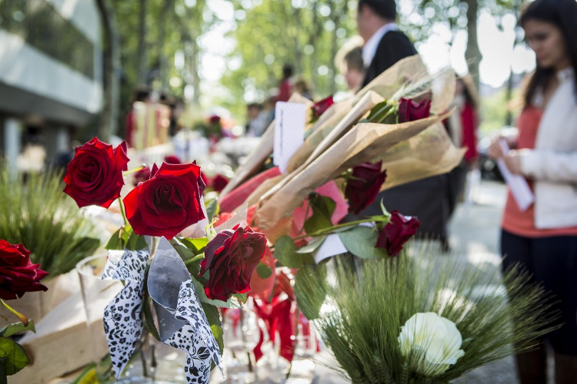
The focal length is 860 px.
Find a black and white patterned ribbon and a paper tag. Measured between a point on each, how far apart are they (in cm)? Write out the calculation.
Black and white patterned ribbon: at (124, 305), depth ≈ 92.3 cm
Paper tag: at (515, 182), depth ≈ 190.6 cm
Gap across the image ≈ 69.2 cm
Depth gap = 190.6 - 92.3 = 98.3 cm
Total distance = sqrt(gap across the image^2 + depth gap^2) = sqrt(69.2^2 + 98.3^2) = 120.2 cm
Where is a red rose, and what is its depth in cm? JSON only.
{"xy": [166, 200], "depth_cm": 92.6}
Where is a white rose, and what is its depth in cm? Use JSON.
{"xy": [430, 342], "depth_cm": 91.8}
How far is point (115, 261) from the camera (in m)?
0.913
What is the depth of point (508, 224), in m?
1.971
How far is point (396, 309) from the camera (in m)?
0.948
